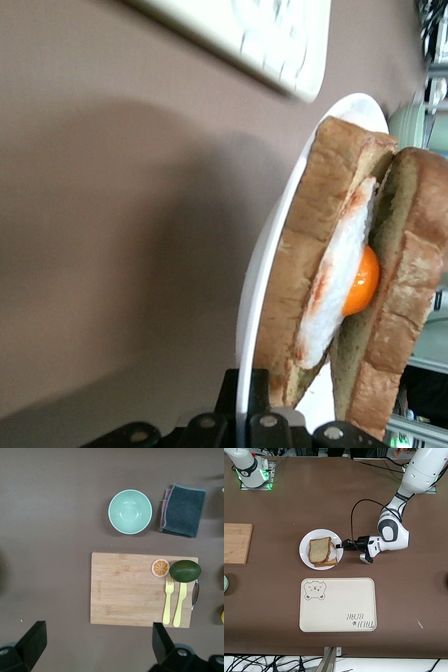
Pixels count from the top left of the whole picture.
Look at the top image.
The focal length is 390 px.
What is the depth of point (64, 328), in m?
0.14
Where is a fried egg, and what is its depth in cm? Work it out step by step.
Pixel: (360, 283)
Edge pixels: (313, 367), (372, 209)
Size in the image = √((372 - 313)² + (367 - 209)²) = 169 px
Real size ≈ 7.2 cm
Depth = focal length · real size / size in the image = 390 · 7.2 / 169 = 16.6 cm
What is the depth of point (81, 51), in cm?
13.4
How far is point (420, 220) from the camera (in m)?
0.15
